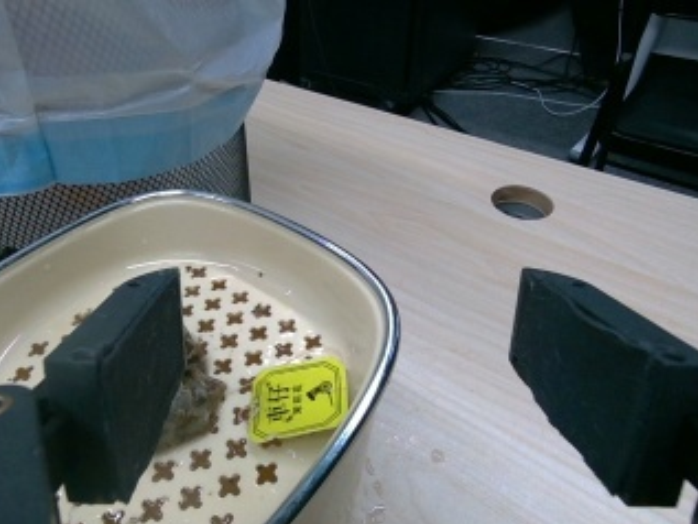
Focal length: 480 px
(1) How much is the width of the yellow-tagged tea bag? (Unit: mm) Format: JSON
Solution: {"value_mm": 31}
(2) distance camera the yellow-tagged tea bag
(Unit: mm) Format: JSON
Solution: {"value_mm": 154}
